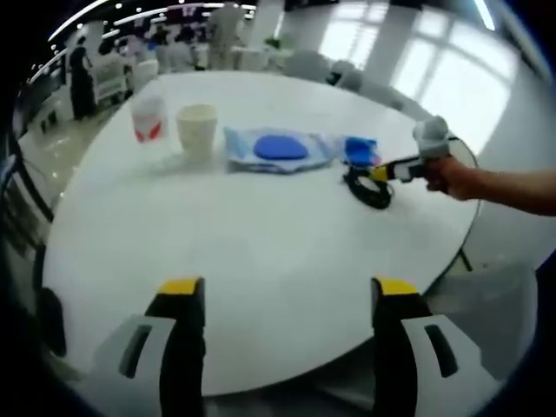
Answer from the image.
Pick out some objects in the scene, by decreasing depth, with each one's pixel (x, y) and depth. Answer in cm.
gray chair: [340, 67], 221.7 cm
gray chair: [411, 108], 190.2 cm
gray chair: [352, 80], 183.4 cm
gray chair: [302, 64], 179.2 cm
gray chair: [386, 95], 133.4 cm
blue plastic object: [359, 152], 41.5 cm
blue plastic object: [274, 147], 33.8 cm
blue wet wipes pack: [261, 149], 32.1 cm
beige paper cup: [196, 123], 22.5 cm
clear plastic cup: [148, 111], 17.0 cm

